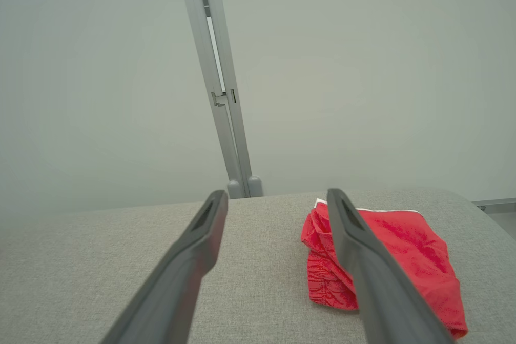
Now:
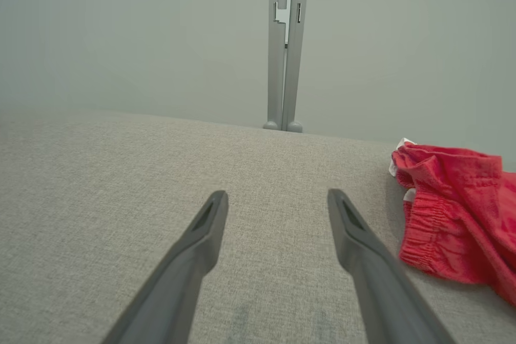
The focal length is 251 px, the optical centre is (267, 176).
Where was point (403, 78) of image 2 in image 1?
[329, 127]
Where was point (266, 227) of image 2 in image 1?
[221, 297]
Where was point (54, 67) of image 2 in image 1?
[30, 173]
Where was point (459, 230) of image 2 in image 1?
[334, 277]
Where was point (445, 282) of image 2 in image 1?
[344, 310]
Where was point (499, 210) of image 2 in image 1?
hidden
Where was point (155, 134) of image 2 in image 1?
[131, 232]
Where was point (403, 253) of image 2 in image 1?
[310, 297]
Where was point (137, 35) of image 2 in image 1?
[102, 135]
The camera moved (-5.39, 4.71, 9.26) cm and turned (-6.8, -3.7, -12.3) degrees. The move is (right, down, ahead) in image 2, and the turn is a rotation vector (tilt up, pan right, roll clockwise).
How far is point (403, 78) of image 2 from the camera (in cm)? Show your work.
In image 1: (329, 127)
Lens distortion: small
With the camera's turn undone = (329, 127) rotated by (6.8, 3.7, 12.3) degrees = (361, 111)
Disparity in x = 361 - 403 = -42 px
Pixels from centre = 361 - 267 = 94 px
Depth = (focal length * move right - pixels from centre * move ahead) / disparity = (251 * (-5.39) - 94 * 9.26) / (-42) = (-1352.89 - 870.44) / (-42) = -2223.33 / (-42) = 52.9 cm
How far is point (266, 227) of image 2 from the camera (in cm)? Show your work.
In image 1: (221, 297)
Lens distortion: small
With the camera's turn undone = (221, 297) rotated by (6.8, 3.7, 12.3) degrees = (219, 251)
Disparity in x = 219 - 266 = -47 px
Pixels from centre = 219 - 267 = -48 px
Depth = (focal length * move right - pixels from centre * move ahead) / disparity = (251 * (-5.39) - (-48) * 9.26) / (-47) = (-1352.89 - (-444.48)) / (-47) = -908.41 / (-47) = 19.3 cm
